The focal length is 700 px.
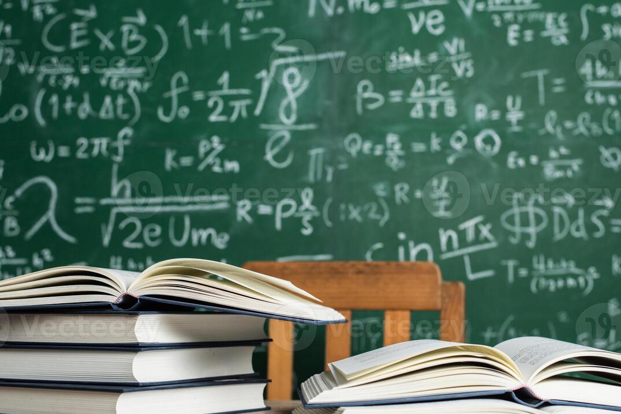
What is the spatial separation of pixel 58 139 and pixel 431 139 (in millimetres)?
1199

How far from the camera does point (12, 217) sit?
7.43 ft

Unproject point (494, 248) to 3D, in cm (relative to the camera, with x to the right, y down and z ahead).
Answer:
(57, 13, 214)

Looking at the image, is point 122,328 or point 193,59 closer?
point 122,328

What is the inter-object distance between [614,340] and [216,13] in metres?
1.62

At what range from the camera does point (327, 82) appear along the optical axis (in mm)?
2224

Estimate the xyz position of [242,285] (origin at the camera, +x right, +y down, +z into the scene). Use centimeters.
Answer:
(-8, 9, 82)

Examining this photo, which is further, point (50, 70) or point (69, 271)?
point (50, 70)

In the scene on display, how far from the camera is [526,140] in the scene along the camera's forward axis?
2.16 meters

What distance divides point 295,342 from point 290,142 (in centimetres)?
63

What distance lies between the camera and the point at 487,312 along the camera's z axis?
2.13 m

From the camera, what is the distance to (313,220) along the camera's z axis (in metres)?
2.20

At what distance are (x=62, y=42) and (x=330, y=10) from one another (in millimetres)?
883

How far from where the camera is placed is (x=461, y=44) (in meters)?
2.21

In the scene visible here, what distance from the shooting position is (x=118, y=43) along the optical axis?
7.53 feet

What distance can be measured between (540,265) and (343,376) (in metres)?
1.52

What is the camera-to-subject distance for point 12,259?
2256mm

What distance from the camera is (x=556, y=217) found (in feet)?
6.98

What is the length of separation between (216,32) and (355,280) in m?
1.02

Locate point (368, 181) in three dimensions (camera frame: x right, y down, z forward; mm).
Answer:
(183, -79, 2188)

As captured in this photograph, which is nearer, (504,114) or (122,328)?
(122,328)
